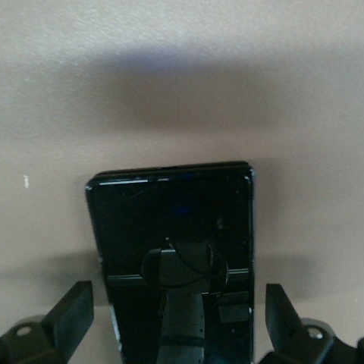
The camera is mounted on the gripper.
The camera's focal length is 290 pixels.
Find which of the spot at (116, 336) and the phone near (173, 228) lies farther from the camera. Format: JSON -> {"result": "spot at (116, 336)"}
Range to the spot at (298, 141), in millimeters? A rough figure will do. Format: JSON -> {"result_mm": 125}
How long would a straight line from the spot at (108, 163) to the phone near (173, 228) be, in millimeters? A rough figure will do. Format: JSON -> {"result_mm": 40}
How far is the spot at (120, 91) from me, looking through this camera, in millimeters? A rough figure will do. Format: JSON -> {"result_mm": 119}
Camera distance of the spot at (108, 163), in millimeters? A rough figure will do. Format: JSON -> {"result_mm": 130}
